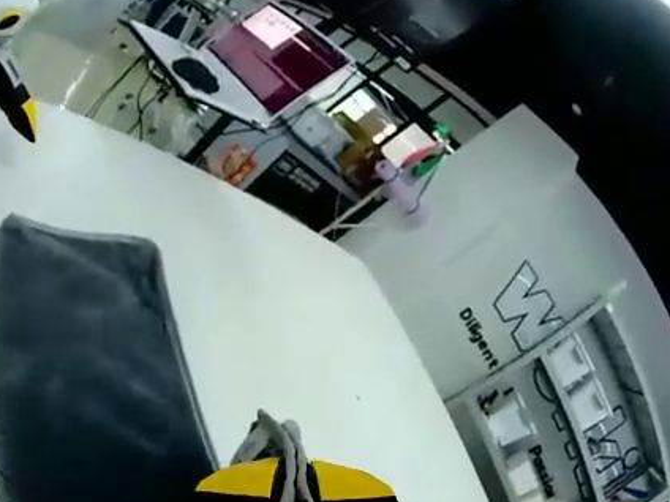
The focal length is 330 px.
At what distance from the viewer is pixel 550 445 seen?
1.89m

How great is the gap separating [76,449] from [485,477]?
109.30 inches

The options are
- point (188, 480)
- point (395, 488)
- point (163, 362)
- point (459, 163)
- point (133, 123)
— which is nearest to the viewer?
point (188, 480)

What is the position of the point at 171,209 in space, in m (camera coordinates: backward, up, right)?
(-0.426, 0.065, -0.224)

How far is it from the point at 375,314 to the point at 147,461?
0.79 meters

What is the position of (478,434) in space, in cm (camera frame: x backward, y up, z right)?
(-209.8, -132.0, 113.9)

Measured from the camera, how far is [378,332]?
0.83 meters

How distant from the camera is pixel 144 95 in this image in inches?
102.12

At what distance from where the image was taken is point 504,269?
8.078 ft

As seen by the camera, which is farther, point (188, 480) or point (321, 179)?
point (321, 179)

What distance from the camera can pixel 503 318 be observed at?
2394 mm

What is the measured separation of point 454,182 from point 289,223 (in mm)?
2240

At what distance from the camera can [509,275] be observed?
2.44 metres

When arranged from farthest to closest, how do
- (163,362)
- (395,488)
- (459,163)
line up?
(459,163), (395,488), (163,362)

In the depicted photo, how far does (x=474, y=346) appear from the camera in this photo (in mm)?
2439

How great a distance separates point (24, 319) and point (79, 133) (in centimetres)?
32.9

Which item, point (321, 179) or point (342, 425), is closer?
point (342, 425)

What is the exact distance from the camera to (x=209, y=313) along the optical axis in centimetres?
35.9

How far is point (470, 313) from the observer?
8.285 ft

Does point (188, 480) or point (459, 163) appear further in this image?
point (459, 163)

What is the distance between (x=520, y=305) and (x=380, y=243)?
1284 mm

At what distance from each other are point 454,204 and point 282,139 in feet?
4.78

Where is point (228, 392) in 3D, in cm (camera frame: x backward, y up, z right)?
(-29.9, -13.9, -10.5)
